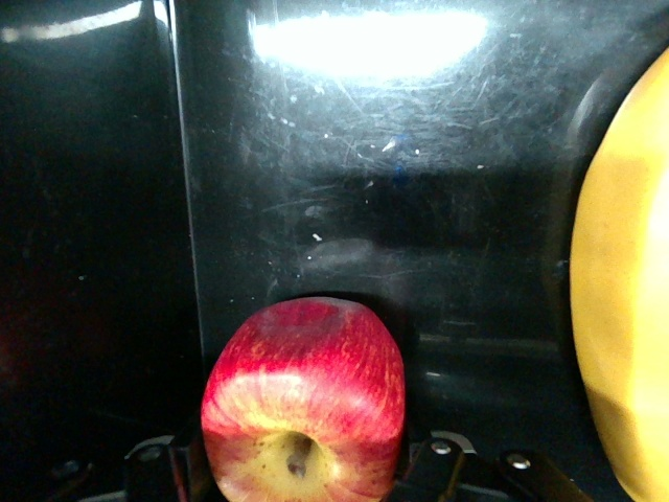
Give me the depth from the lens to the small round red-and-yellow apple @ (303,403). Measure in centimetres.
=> 10.9 centimetres
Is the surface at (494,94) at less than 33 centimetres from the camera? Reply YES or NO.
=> YES
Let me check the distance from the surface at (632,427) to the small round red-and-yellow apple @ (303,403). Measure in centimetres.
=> 10.6 centimetres
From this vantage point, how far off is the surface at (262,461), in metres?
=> 0.119 metres
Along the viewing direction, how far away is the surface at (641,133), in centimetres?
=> 10.9 centimetres
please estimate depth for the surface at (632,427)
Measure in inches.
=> 5.1 inches
